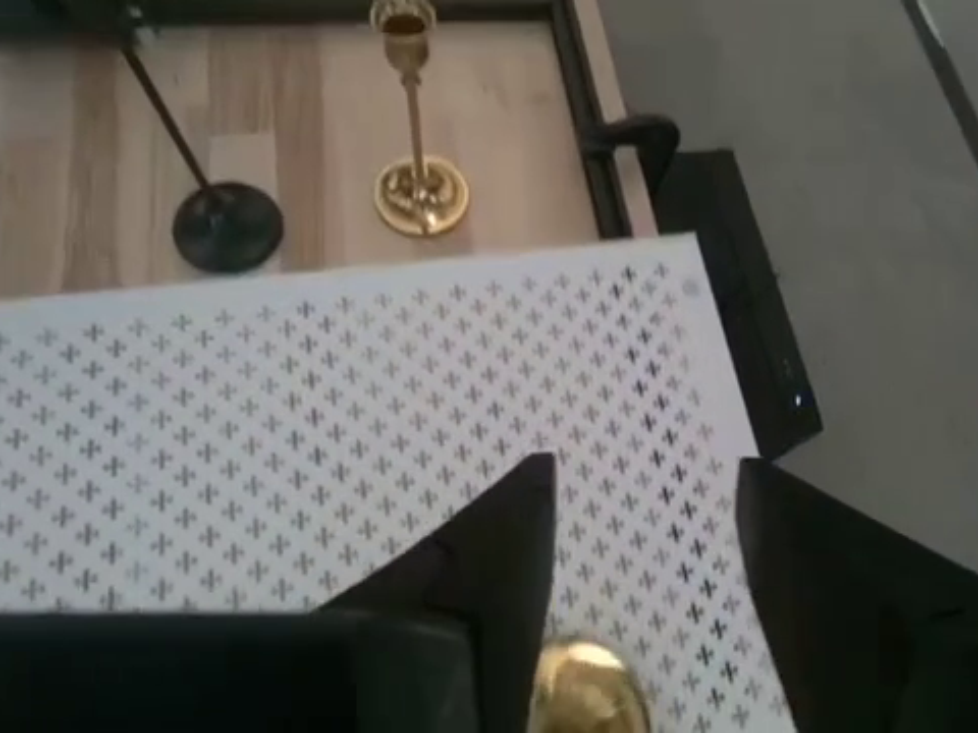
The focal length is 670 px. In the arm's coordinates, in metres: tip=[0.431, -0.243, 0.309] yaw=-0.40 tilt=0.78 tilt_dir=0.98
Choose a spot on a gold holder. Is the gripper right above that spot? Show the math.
Gold holder: pixel (418, 131)
Spot straight below the gripper: (532, 578)
Offset right in the image ≈ -0.072 m
Offset up in the image ≈ 0.270 m
Image right, in the arm's axes = (cos(yaw), sin(yaw)) = (cos(-0.40), sin(-0.40)) = (0.921, -0.389)
Image up, in the arm's axes = (-sin(yaw), cos(yaw)) = (0.389, 0.921)
Move = offset right × image right + offset up × image up = -0.072 × (0.921, -0.389) + 0.270 × (0.389, 0.921) = (0.039, 0.277) m
New position = tip + move = (0.431, -0.243) + (0.039, 0.277) = (0.470, 0.034) m
Distance to move = √(0.039² + 0.277²) = 0.280 m
Lined up (within 0.02 m)? 0.280 ≥ 0.02, so no
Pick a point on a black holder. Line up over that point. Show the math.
Black holder: pixel (208, 194)
Spot straight below the gripper: (532, 578)
Offset right in the image ≈ -0.206 m
Offset up in the image ≈ 0.247 m
Image right, in the arm's axes = (cos(yaw), sin(yaw)) = (cos(-0.40), sin(-0.40)) = (0.921, -0.389)
Image up, in the arm's axes = (-sin(yaw), cos(yaw)) = (0.389, 0.921)
Move = offset right × image right + offset up × image up = -0.206 × (0.921, -0.389) + 0.247 × (0.389, 0.921) = (-0.094, 0.308) m
New position = tip + move = (0.431, -0.243) + (-0.094, 0.308) = (0.337, 0.065) m
Distance to move = √((-0.094)² + 0.308²) = 0.322 m
Lined up already (within 0.02 m)? 0.322 ≥ 0.02, so no
